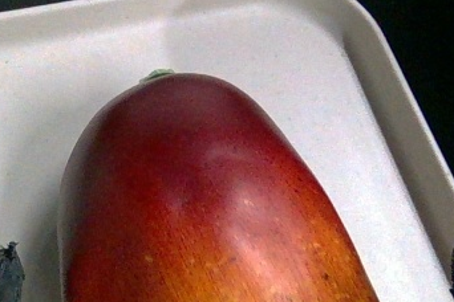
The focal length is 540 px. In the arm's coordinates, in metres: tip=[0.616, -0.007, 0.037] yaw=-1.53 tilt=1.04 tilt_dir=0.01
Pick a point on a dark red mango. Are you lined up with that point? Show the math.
Dark red mango: pixel (227, 268)
Going straight down, the gripper lands at: (234, 254)
Gap right in the picture ~ -0.002 m
Gap up in the picture ~ -0.005 m
Picture right, in the arm's axes = (cos(yaw), sin(yaw)) = (cos(-1.53), sin(-1.53)) = (0.041, -0.999)
Picture up, in the arm's axes = (-sin(yaw), cos(yaw)) = (0.999, 0.041)
Move = gap right * picture right + gap up * picture up = -0.002 * (0.041, -0.999) + (-0.005) * (0.999, 0.041) = (-0.005, 0.002) m
New position = tip + move = (0.616, -0.007) + (-0.005, 0.002) = (0.611, -0.005) m
Distance to move = sqrt((-0.005)**2 + 0.002**2) = 0.005 m
Lined up (within 0.02 m)? 0.005 < 0.02, so yes
